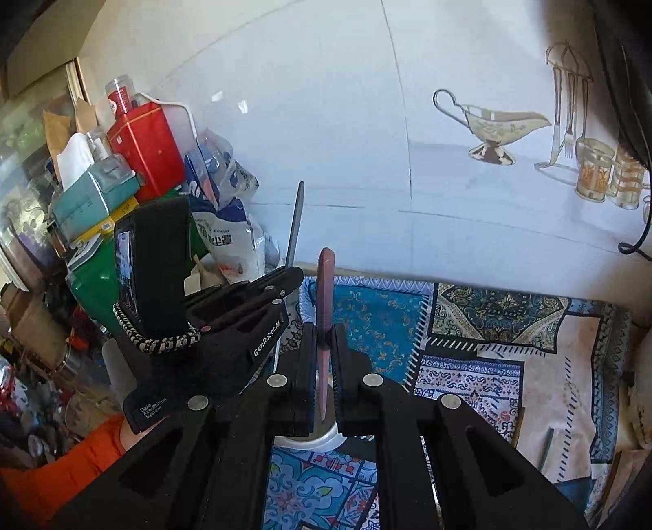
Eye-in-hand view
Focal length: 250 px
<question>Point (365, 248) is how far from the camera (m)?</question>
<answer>0.386</answer>
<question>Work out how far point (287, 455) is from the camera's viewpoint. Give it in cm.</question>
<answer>26.9</answer>
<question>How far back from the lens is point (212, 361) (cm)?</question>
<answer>11.2</answer>
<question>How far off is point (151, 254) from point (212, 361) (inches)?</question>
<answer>2.3</answer>
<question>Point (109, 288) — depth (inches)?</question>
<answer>12.4</answer>
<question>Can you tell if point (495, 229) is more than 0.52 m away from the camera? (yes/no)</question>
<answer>No</answer>
